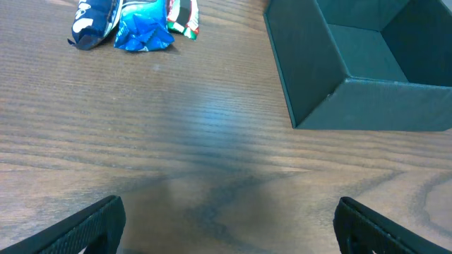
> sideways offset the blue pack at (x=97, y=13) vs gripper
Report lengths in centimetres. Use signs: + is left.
11.8
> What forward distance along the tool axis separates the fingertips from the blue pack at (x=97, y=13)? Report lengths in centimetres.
16.1
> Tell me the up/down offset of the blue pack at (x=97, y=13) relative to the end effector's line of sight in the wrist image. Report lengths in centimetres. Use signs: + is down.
-7.5
